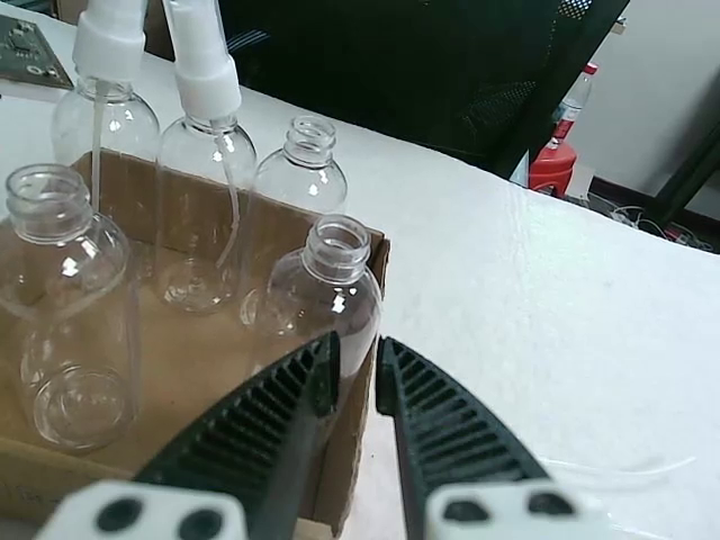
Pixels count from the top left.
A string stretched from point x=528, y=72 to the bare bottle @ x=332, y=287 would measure 46.9 cm.
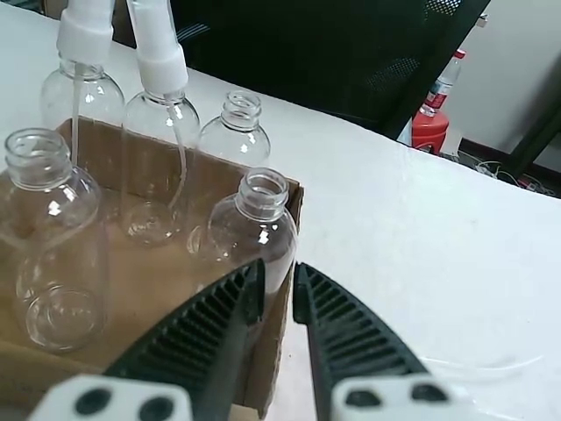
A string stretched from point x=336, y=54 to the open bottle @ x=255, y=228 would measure 46.4 cm.
